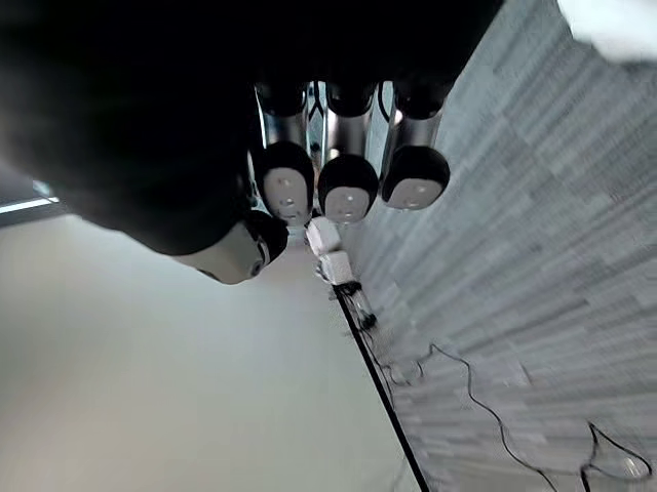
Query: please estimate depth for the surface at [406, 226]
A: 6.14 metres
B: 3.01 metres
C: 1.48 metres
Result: C
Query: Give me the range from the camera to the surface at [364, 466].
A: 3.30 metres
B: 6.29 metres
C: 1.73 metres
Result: C
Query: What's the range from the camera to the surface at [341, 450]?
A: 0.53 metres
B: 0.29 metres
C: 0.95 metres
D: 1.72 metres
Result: D
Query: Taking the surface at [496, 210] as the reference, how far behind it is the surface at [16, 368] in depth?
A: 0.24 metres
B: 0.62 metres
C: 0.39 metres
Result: C
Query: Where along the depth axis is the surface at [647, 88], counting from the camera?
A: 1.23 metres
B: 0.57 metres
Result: B
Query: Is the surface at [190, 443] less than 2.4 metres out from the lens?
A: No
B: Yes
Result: B
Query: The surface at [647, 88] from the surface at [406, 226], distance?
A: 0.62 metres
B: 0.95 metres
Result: B
